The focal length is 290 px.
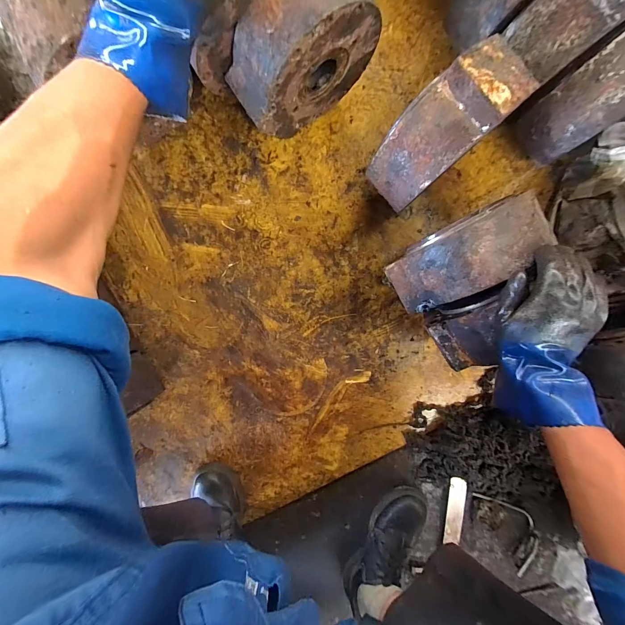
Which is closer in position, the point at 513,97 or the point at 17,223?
the point at 17,223

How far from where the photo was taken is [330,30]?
389 mm

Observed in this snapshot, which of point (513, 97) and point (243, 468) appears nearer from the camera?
point (513, 97)

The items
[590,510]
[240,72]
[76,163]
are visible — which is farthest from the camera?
[240,72]

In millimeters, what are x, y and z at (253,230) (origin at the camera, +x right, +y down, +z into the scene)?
(-122, -170, 611)

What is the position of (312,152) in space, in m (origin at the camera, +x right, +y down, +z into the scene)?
(0.000, -0.324, 0.595)

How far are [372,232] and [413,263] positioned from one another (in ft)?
0.594

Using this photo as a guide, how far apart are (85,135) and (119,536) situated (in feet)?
0.978

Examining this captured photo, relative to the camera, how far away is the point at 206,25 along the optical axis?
1.138ft

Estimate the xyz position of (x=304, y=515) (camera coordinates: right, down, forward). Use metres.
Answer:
(-0.018, 0.446, 0.646)

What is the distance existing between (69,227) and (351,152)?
52.2 cm

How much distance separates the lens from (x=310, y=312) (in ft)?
2.035

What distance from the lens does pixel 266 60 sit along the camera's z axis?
40.7 cm

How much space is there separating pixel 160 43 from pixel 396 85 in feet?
1.546

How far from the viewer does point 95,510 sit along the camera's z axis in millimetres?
180

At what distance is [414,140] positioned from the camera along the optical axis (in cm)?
39.8

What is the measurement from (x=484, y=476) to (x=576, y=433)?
350 mm

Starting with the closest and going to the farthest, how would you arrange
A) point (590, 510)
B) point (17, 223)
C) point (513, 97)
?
point (17, 223) < point (590, 510) < point (513, 97)

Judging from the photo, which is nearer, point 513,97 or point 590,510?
point 590,510

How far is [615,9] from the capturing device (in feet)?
1.135

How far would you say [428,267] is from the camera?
435 millimetres

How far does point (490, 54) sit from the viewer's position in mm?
359

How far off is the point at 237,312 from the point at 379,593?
23.06 inches
